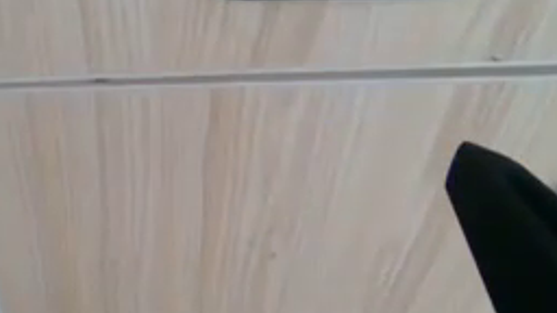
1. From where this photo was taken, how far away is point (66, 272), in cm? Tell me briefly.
Measured from the camera, point (66, 272) is 50 cm away.
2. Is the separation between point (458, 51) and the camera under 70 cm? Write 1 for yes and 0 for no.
1
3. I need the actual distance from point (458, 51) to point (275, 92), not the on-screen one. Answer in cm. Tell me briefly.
The distance of point (458, 51) from point (275, 92) is about 10 cm.
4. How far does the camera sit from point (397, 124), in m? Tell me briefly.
Measured from the camera, point (397, 124) is 0.46 m away.
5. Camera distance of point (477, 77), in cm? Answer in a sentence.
Relative to the camera, point (477, 77) sits at a depth of 44 cm.
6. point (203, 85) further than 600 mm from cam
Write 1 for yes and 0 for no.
0
